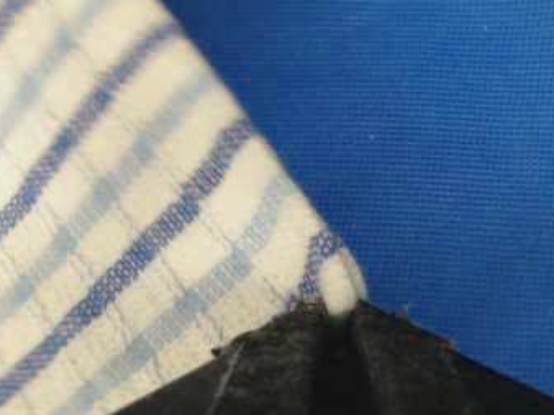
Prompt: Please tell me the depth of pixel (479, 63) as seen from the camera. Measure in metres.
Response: Approx. 0.250 m.

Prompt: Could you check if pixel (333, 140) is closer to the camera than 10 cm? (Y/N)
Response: N.

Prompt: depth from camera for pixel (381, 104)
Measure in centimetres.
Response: Approx. 24.8 cm.

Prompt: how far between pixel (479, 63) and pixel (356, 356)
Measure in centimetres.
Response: Approx. 13.4 cm.

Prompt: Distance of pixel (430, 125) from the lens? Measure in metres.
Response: Approx. 0.246 m.

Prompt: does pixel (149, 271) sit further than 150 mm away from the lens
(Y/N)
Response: Y.

